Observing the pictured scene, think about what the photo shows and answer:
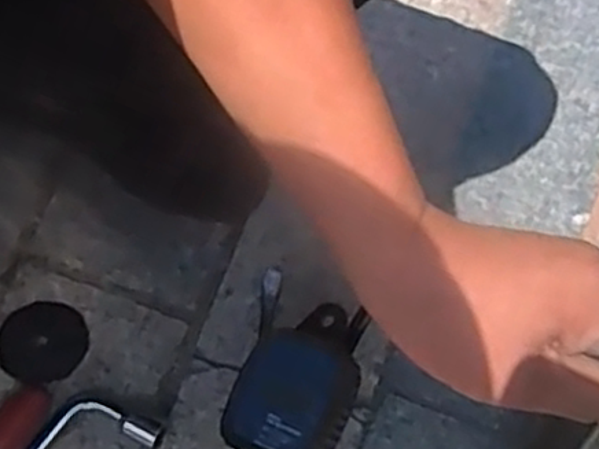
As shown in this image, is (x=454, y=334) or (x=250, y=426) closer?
(x=454, y=334)

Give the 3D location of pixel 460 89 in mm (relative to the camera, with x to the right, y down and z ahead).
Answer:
(144, -120, 783)

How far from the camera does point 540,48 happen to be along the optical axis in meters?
0.799

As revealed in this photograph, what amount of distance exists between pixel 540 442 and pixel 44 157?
1.540ft

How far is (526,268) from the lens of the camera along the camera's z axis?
1.145 feet

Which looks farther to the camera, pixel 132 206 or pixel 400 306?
pixel 132 206

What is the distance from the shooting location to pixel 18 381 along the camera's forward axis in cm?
68.3

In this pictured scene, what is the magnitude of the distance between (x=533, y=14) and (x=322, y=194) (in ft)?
1.741

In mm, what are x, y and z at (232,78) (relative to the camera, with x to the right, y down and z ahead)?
(-26, -57, 341)

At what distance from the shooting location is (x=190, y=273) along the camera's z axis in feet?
2.364

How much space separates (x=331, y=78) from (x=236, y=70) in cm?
3.7

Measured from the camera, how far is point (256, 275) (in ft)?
2.382

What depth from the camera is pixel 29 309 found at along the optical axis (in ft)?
2.283

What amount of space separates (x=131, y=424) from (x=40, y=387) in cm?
7.9

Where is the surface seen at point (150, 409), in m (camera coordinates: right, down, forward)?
(-0.116, 0.144, 0.679)

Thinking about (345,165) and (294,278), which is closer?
(345,165)

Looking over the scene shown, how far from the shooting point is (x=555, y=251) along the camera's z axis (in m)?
0.357

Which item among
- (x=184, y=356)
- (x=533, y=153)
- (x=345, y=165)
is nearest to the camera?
(x=345, y=165)

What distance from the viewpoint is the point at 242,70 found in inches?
13.27

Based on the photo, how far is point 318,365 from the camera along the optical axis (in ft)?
1.860

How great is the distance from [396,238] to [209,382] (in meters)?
0.376

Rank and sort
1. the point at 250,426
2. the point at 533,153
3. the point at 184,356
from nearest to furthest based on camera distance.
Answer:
the point at 250,426, the point at 184,356, the point at 533,153

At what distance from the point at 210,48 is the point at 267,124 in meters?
0.036
